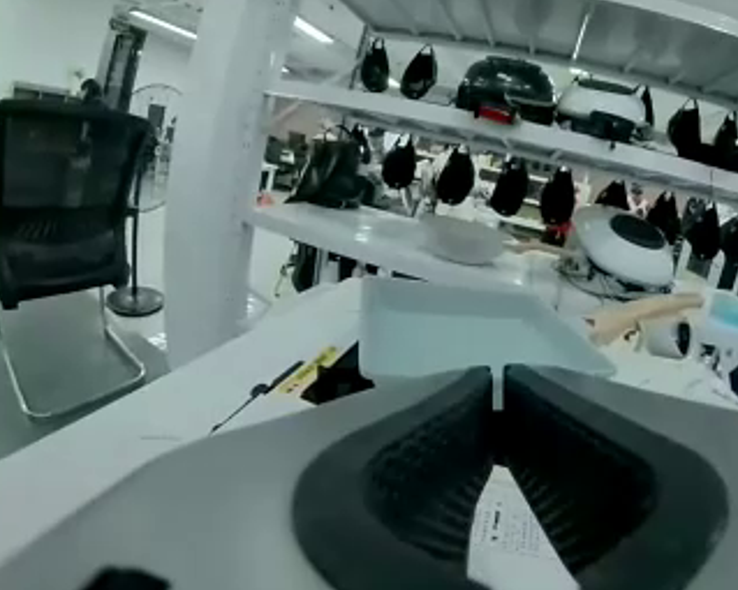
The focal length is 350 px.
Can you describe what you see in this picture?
I see my dark gripper fingers over a white table with a pale tray, with white shelves of black items and rounded devices behind it and a black office chair on the left.
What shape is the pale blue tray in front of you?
Roughly rectangular
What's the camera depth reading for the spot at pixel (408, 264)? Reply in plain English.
It's 992 mm away.
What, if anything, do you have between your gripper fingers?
I don't appear to be gripping anything, though a white paper with printing is visible through the gap between the fingers.
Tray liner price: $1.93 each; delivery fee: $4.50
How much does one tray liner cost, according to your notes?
$1.93
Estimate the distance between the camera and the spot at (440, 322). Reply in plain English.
Its depth is about 369 mm.
